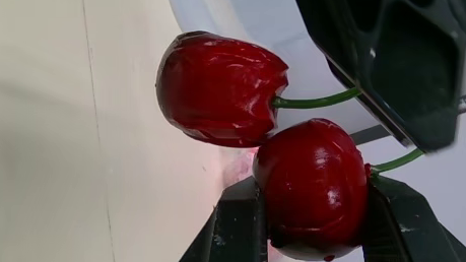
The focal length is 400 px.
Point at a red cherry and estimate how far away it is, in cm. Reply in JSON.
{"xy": [310, 174], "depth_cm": 8.0}
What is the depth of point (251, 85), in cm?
8.6
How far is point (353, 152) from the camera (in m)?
0.08
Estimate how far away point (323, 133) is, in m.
0.08
